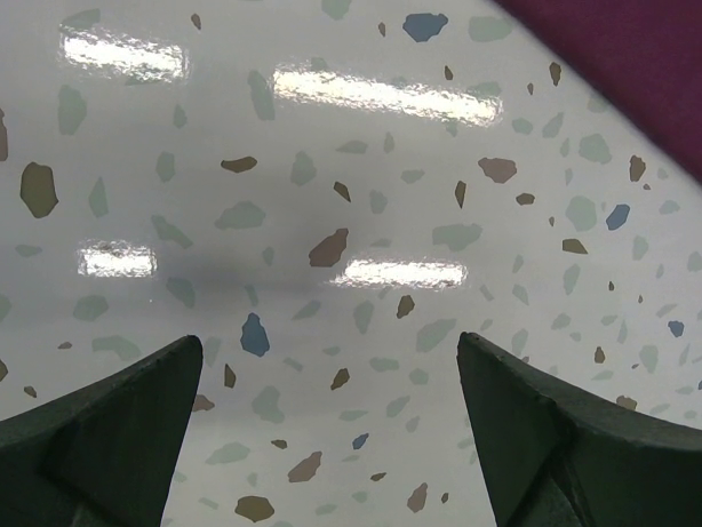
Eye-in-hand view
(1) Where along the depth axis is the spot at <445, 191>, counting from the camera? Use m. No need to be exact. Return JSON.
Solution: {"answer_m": 0.21}
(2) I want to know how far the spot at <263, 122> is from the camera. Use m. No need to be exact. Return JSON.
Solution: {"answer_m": 0.18}
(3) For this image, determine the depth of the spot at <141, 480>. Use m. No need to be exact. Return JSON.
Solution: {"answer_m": 0.10}
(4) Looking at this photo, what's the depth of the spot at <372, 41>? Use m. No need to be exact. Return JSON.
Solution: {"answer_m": 0.18}
